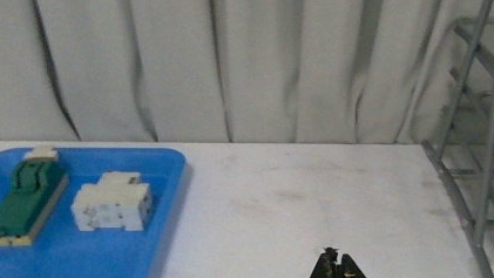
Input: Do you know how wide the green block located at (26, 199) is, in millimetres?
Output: Maybe 53 mm.
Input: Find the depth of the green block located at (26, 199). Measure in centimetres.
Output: Close to 51.6 cm.
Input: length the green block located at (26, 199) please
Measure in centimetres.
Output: Around 12.4 cm long.
